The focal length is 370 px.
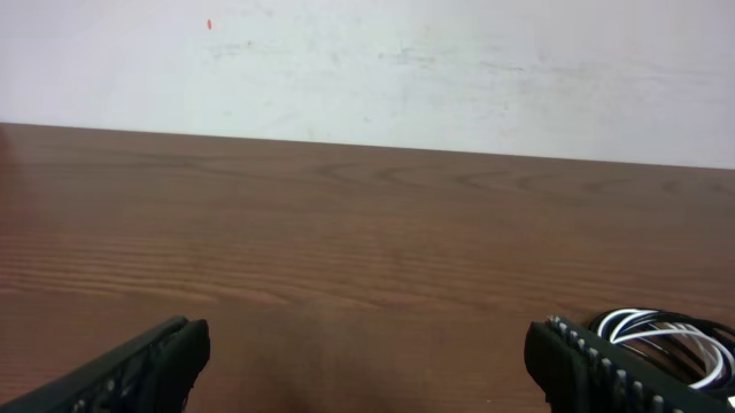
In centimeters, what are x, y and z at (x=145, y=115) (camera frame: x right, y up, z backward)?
(-35.5, 14.5, -58.4)

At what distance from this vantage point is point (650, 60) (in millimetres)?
561

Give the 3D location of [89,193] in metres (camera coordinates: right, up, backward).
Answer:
(-0.328, 0.016, -0.431)

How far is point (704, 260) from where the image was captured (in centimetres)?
41.4

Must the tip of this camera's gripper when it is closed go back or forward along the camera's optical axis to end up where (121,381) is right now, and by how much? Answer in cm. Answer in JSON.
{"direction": "back", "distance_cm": 2.6}

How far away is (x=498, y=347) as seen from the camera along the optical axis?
295 mm

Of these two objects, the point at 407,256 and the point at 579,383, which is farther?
the point at 407,256

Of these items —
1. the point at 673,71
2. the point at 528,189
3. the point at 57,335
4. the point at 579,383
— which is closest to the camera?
the point at 579,383

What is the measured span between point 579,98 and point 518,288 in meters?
0.388

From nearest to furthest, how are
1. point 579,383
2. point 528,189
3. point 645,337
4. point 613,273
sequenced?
point 579,383 < point 645,337 < point 613,273 < point 528,189

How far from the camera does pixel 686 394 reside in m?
0.060

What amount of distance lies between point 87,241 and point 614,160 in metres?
0.761

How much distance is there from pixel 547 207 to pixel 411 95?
0.836 ft

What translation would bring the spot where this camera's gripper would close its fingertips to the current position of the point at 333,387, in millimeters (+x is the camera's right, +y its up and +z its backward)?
(-24, -90, -159)

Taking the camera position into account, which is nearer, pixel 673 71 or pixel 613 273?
pixel 613 273

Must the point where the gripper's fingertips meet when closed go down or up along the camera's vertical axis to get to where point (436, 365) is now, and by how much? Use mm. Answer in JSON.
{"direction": "down", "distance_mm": 84}

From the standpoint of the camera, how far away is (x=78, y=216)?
39.2 centimetres

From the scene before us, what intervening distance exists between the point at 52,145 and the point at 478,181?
24.08 inches

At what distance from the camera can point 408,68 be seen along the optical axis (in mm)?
553

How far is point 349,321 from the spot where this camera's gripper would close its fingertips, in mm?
217

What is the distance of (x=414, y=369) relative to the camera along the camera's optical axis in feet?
0.891

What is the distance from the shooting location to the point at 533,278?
14.50 inches

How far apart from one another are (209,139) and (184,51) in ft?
0.428

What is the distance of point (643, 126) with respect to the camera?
61.2 centimetres

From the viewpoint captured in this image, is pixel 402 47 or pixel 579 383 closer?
pixel 579 383

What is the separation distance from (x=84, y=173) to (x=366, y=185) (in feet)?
1.179

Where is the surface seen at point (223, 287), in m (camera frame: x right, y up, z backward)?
(-0.128, -0.070, -0.325)
